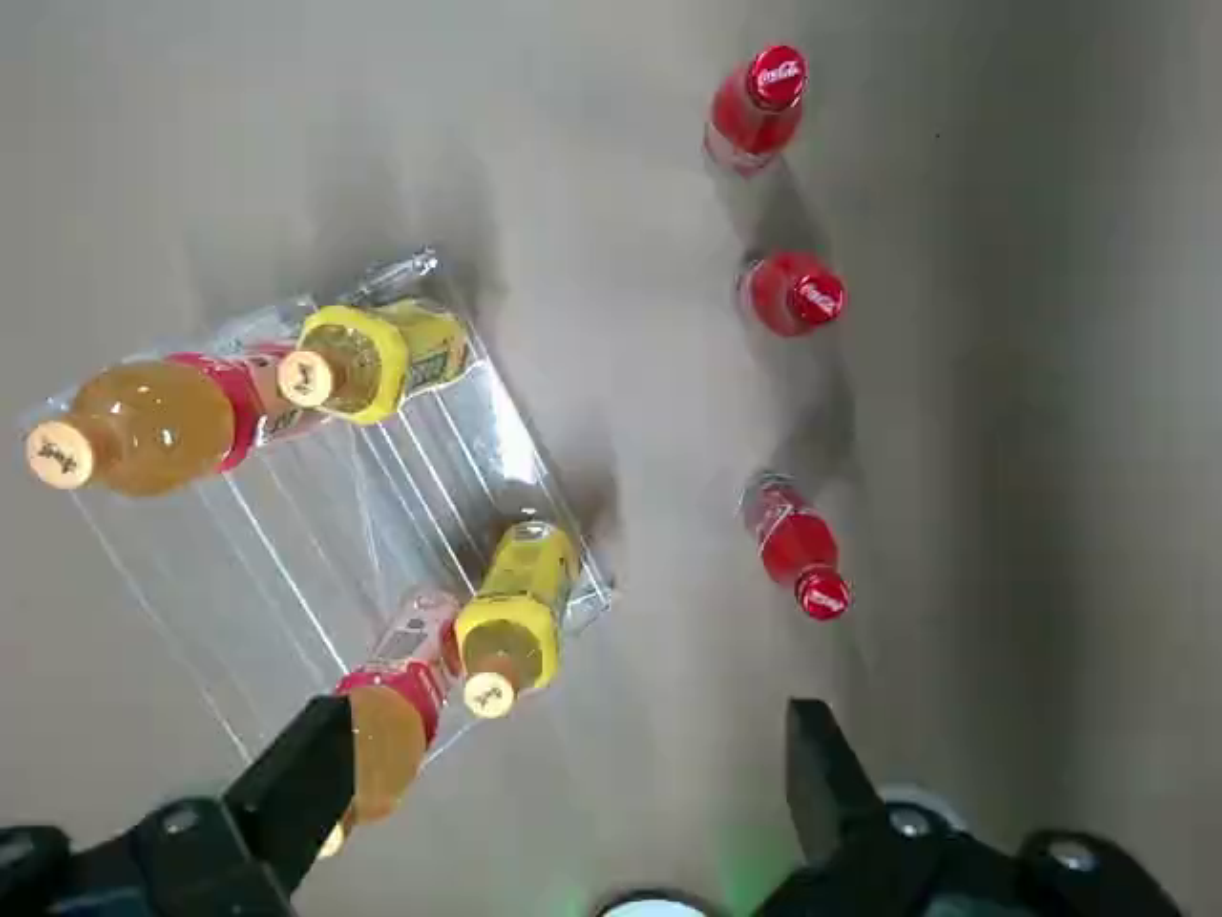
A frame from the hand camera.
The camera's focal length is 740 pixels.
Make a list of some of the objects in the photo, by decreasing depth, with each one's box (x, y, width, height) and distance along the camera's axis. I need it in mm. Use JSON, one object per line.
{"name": "clear plastic tray", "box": [71, 250, 540, 508], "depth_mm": 639}
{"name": "red coca-cola bottle", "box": [741, 472, 111, 149], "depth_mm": 465}
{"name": "yellow label bottle", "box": [454, 522, 125, 196], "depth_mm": 439}
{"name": "orange juice bottle", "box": [323, 590, 137, 264], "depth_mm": 411}
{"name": "red coca-cola bottle", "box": [739, 252, 107, 84], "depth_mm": 398}
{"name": "yellow label bottle", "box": [277, 298, 191, 126], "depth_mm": 393}
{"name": "red coca-cola bottle", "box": [705, 46, 103, 130], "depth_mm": 381}
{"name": "orange juice bottle", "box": [25, 361, 210, 136], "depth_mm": 334}

